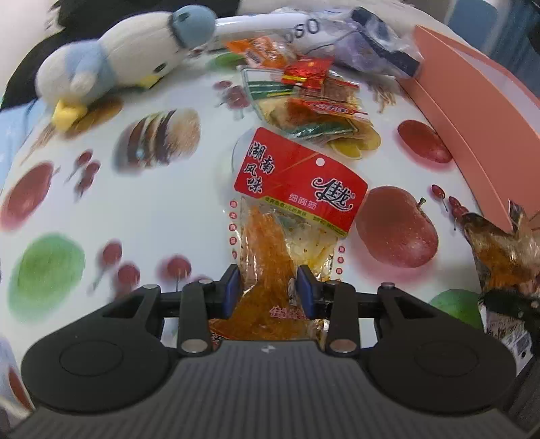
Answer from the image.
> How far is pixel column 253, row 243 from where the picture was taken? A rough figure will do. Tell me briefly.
16 centimeters, roughly.
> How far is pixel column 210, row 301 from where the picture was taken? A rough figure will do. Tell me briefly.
9 centimeters, roughly.
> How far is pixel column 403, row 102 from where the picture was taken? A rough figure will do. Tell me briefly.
32 centimeters, roughly.
